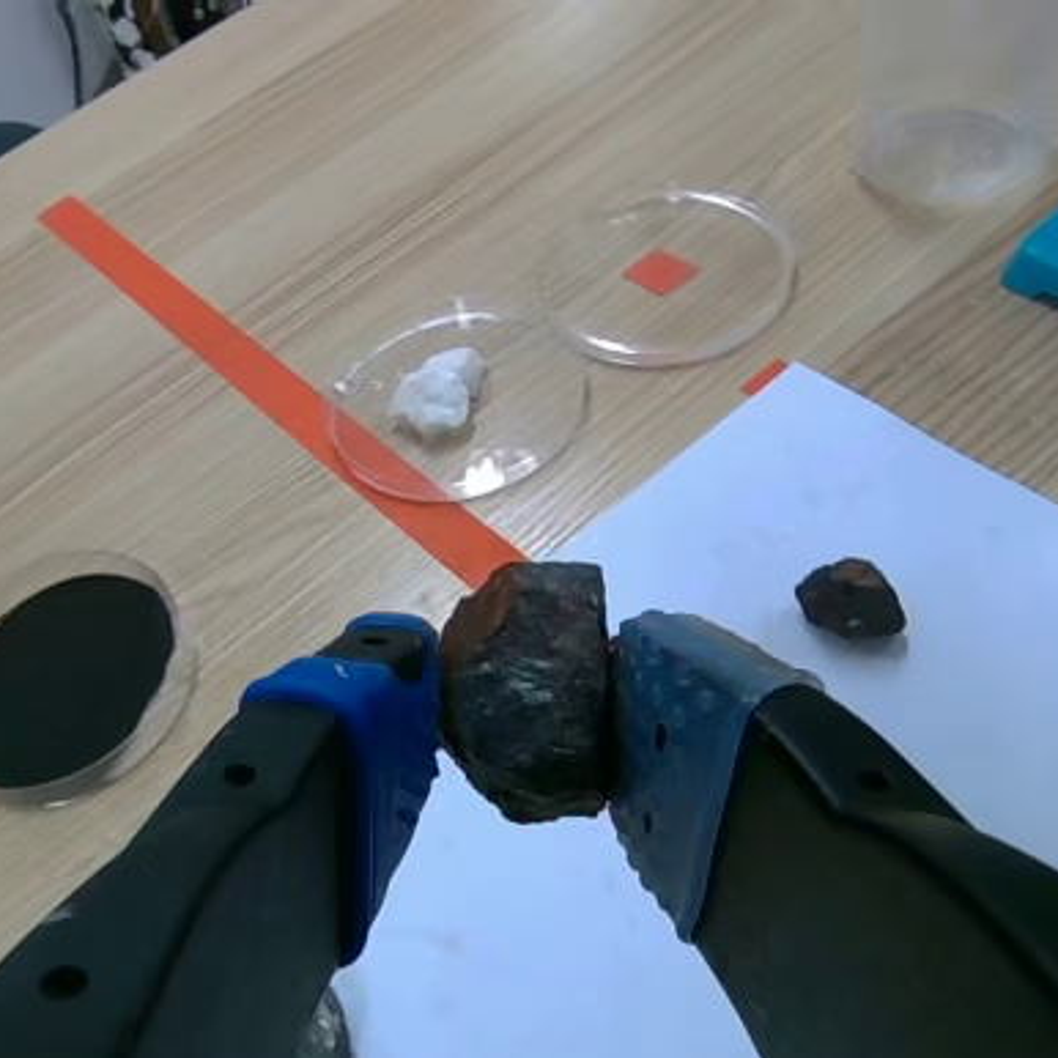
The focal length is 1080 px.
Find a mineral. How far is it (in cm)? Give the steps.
Position in the image: (530, 689)
Edges: (442, 693), (609, 693)
Size in pixels = 609 - 442 = 167 px
Real size: about 2.2 cm
Distance from the camera = focal length * real size / size in pixels = 1080 * 2.2 / 167 = 14.2 cm
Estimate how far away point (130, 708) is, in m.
0.326
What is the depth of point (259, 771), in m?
0.103
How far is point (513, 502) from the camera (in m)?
0.347
